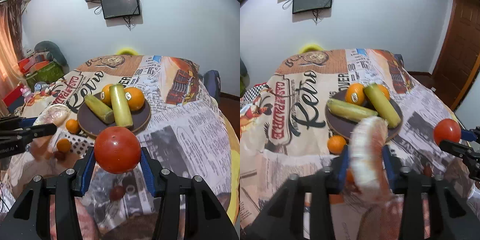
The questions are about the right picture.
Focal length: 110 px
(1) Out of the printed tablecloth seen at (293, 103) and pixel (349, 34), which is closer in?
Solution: printed tablecloth seen at (293, 103)
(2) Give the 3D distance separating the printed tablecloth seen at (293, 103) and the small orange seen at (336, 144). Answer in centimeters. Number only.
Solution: 19.8
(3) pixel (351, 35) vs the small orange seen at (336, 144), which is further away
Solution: pixel (351, 35)
